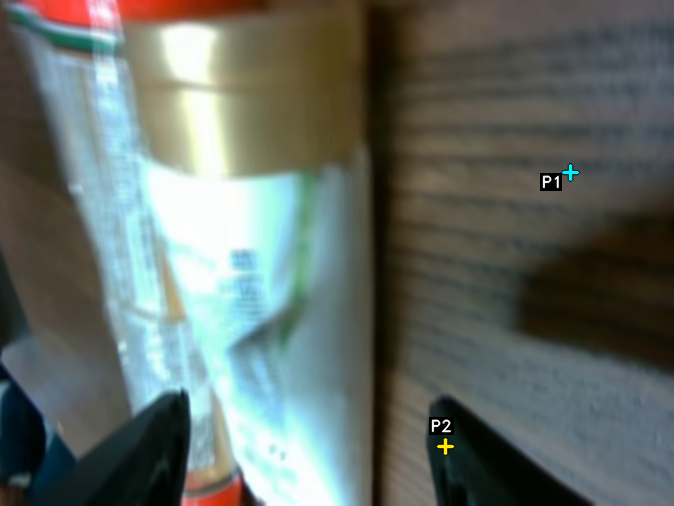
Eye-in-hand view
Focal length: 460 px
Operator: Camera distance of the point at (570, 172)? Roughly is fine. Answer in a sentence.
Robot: The distance between the lens and the point at (570, 172) is 88mm.
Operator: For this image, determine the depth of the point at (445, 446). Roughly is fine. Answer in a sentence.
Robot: The photo places the point at (445, 446) at a depth of 84mm.
